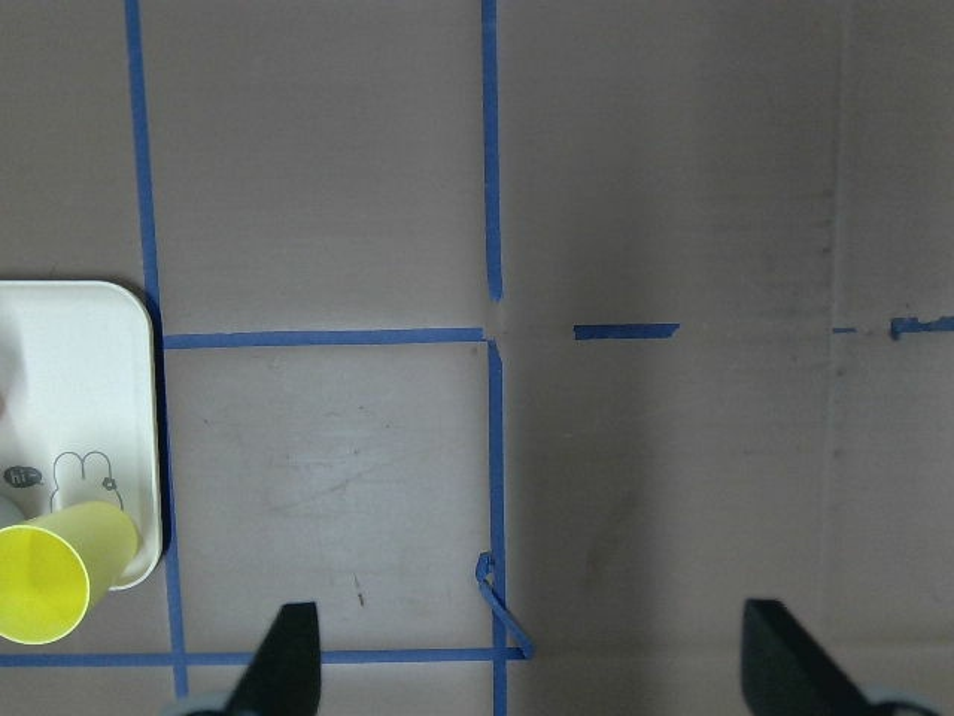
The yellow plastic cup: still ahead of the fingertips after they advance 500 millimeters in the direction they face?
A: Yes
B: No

B

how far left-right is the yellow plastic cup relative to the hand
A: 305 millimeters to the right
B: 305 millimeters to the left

B

